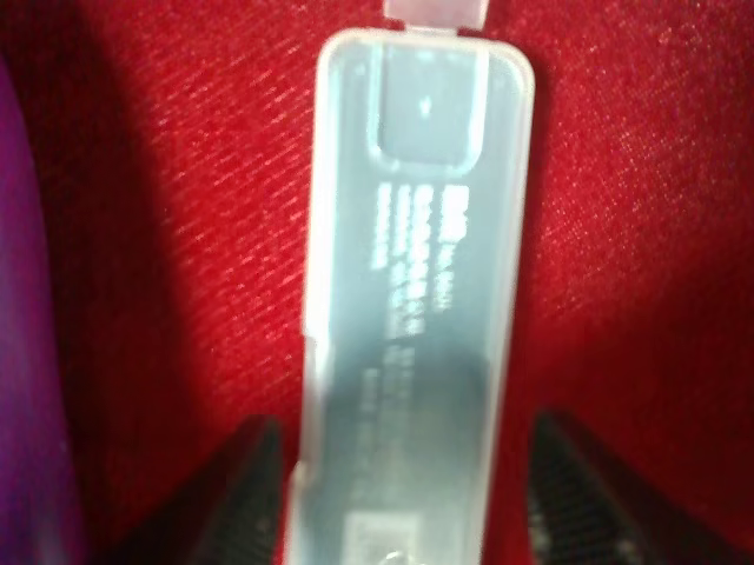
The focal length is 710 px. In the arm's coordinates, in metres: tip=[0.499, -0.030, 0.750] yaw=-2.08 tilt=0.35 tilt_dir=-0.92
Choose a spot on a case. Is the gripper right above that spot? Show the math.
Case: pixel (412, 294)
Going straight down, the gripper lands at: (402, 457)
Gap right in the picture ≈ 0.002 m
Gap up in the picture ≈ 0.029 m
Picture right, in the arm's axes = (cos(yaw), sin(yaw)) = (cos(-2.08), sin(-2.08)) = (-0.487, -0.873)
Picture up, in the arm's axes = (-sin(yaw), cos(yaw)) = (0.873, -0.487)
Move = gap right * picture right + gap up * picture up = 0.002 * (-0.487, -0.873) + 0.029 * (0.873, -0.487) = (0.024, -0.016) m
New position = tip + move = (0.499, -0.030) + (0.024, -0.016) = (0.523, -0.046) m
Distance to move = sqrt(0.024^2 + (-0.016)^2) = 0.029 m
Lined up (within 0.02 m)? 0.029 >= 0.02, so no
